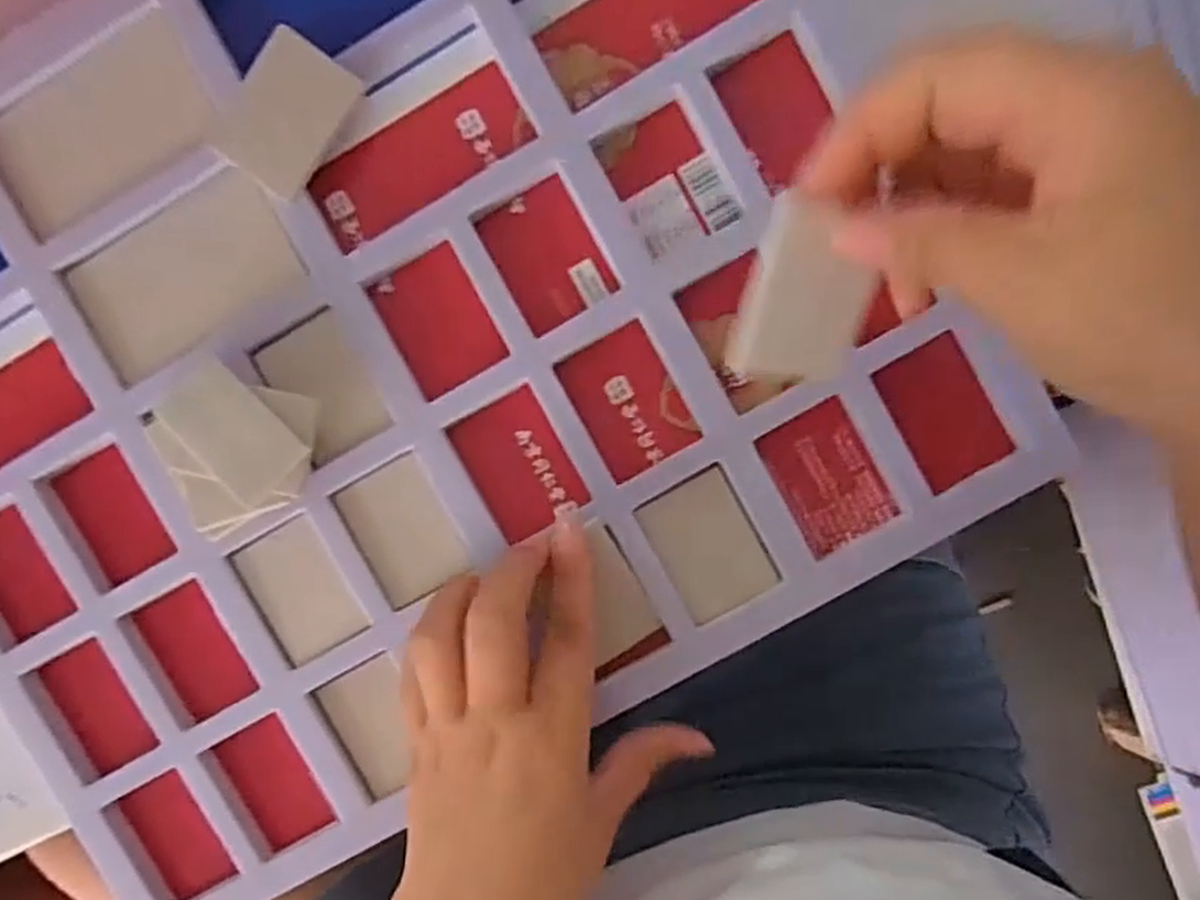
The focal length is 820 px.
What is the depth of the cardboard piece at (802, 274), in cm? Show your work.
Edges: (806, 194), (744, 382)
True size ≈ 6.0 cm
Size in pixels = √((806 − 744)² + (382 − 194)²) = 198 px
Distance from the camera = focal length × true size ÷ size in pixels = 820 × 6.0 ÷ 198 = 24.8 cm
